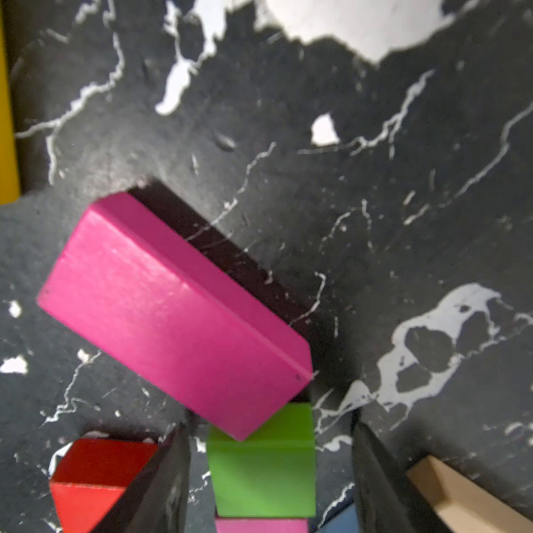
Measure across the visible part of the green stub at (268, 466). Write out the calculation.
True size ≈ 3.0 cm
Edge pixels: (208, 466), (315, 466)
Size in the image = 315 - 208 = 107 px
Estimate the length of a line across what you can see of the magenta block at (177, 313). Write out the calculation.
True size ≈ 5.9 cm
Edge pixels: (68, 240), (296, 394)
Size in the image = √((296 - 68)² + (394 - 240)²) = 275 px
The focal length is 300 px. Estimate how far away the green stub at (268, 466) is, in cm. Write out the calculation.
Distance = focal length × true size / size in the image = 300 × 3.0 / 107 = 8.4 cm
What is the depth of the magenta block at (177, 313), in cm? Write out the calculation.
Distance = focal length × true size / size in the image = 300 × 5.9 / 275 = 6.4 cm
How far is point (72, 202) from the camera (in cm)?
7.3
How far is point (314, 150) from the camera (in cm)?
6.6
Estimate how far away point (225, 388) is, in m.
0.07
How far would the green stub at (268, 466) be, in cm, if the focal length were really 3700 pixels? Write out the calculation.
Distance = focal length × true size / size in the image = 3700 × 3.0 / 107 = 103.7 cm
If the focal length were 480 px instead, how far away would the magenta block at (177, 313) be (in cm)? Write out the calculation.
Distance = focal length × true size / size in the image = 480 × 5.9 / 275 = 10.3 cm
